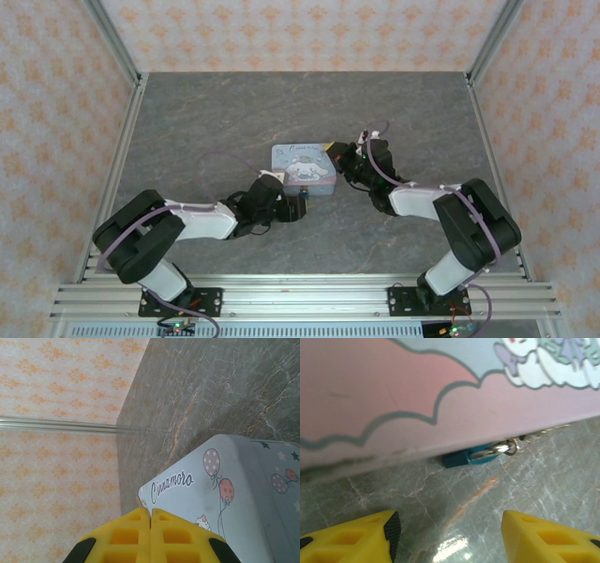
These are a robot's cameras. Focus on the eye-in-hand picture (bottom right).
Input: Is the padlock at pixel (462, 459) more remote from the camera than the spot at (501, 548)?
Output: no
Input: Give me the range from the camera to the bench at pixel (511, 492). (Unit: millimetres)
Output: I'd say 140 millimetres.
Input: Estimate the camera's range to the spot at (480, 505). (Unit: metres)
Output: Estimated at 0.125 metres.
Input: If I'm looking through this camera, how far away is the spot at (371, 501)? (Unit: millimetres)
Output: It's about 92 millimetres away.
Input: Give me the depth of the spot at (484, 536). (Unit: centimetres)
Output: Close to 12.3 centimetres.
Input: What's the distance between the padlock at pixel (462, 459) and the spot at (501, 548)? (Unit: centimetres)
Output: Somewhere around 7.8 centimetres.
